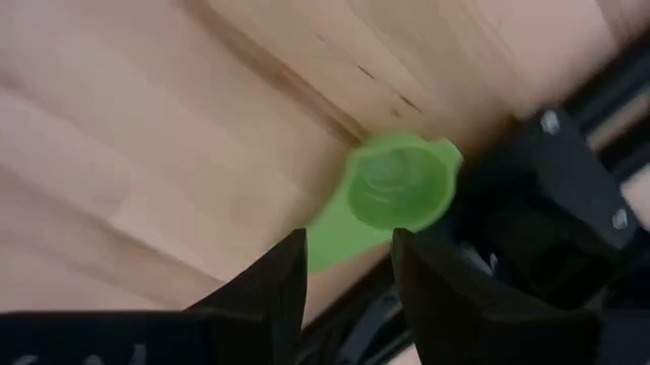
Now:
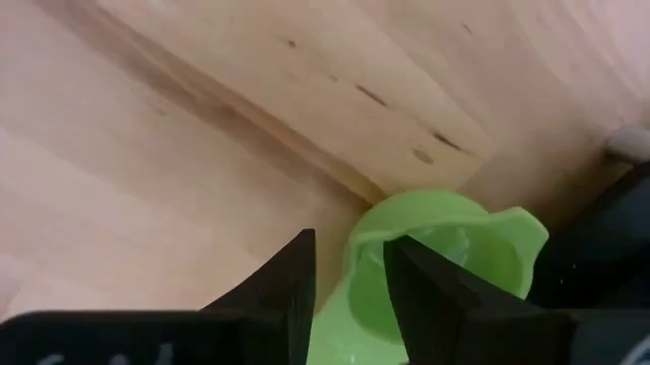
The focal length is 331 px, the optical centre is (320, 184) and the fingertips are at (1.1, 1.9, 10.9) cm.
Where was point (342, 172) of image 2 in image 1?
[345, 119]
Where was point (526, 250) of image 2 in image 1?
[448, 163]
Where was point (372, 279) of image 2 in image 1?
[360, 187]
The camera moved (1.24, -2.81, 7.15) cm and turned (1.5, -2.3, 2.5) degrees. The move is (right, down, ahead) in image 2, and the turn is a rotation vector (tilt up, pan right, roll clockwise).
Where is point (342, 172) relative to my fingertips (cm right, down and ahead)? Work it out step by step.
Match in image 1: (345, 119)
Lens distortion: small
Corrected for the turn = (345, 119) rotated by (-1.5, 2.3, -2.5) degrees = (356, 126)
Shift in y = 126 − 172 = -46 px
Pixels from centre = 126 − 184 = -58 px
Depth = (focal length × move down − pixels from centre × move ahead) / shift = (331 × (-2.81) − (-58) × 7.15) / (-46) = (-930.11 − (-414.7)) / (-46) = -515.41 / (-46) = 11.2 cm
Right of the camera = (x − centre x) × depth / focal length = (342 − 320) × 11.2 / 331 = 0.7 cm
Down from the camera = (y − centre y) × depth / focal length = (172 − 184) × 11.2 / 331 = -0.4 cm
Offset = (right, down, depth) − fingertips = (0.7, -0.4, 11.2) − (1.1, 1.9, 10.9) = (-0.4, -2.3, 0.3) cm
If I closed now, would that point be between the fingertips? no
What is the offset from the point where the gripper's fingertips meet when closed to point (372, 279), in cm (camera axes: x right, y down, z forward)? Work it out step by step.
Match in image 1: (360, 187)
Lens distortion: small
Corrected for the turn = (360, 187) rotated by (-1.5, 2.3, -2.5) degrees = (374, 194)
Shift in y = 194 − 279 = -85 px
Pixels from centre = 194 − 184 = 10 px
Depth = (focal length × move down − pixels from centre × move ahead) / shift = (331 × (-2.81) − 10 × 7.15) / (-85) = (-930.11 − 71.5) / (-85) = -1001.61 / (-85) = 11.8 cm
Right of the camera = (x − centre x) × depth / focal length = (372 − 320) × 11.8 / 331 = 1.9 cm
Down from the camera = (y − centre y) × depth / focal length = (279 − 184) × 11.8 / 331 = 3.4 cm
Offset = (right, down, depth) − fingertips = (1.9, 3.4, 11.8) − (1.1, 1.9, 10.9) = (0.8, 1.5, 0.9) cm
If I closed now, would that point be between the fingertips? maybe
